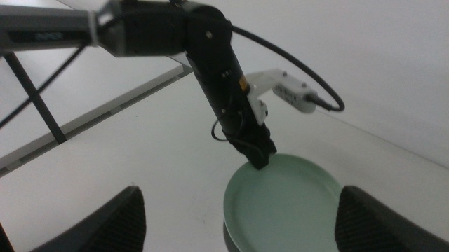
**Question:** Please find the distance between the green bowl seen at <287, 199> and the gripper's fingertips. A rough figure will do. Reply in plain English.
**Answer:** The Euclidean distance from the gripper fingertips to the green bowl seen at <287, 199> is 38 cm.

